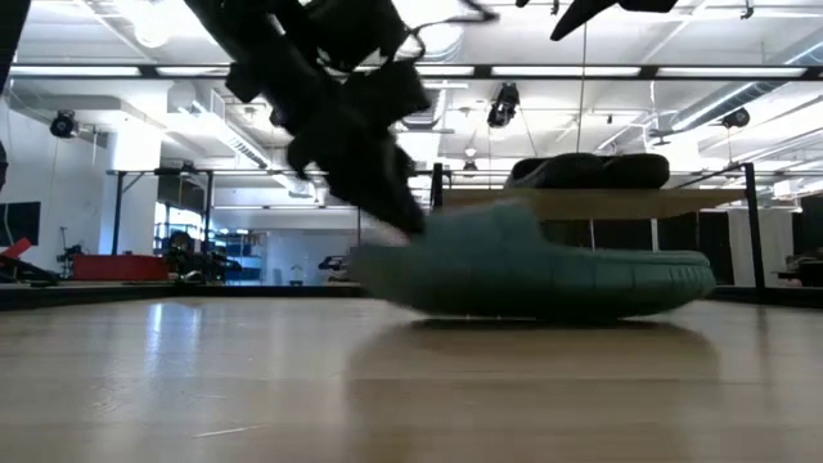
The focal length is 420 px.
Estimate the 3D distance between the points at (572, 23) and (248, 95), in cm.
29.8
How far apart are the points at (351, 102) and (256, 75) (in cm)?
13.6
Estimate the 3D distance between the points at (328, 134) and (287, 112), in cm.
10.4
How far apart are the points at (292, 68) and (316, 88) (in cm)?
2.6
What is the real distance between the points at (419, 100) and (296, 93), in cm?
10.1
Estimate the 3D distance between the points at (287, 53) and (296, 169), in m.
0.132
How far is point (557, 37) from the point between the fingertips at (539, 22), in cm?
2.3
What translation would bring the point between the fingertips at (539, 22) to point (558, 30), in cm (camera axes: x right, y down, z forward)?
2.1, 0.2, 1.0
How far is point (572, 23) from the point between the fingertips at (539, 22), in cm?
3.0
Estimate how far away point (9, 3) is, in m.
0.393
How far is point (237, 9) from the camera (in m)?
0.337
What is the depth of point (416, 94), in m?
0.337
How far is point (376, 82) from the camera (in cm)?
33.0
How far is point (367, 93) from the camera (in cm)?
32.8
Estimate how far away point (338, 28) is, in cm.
34.5
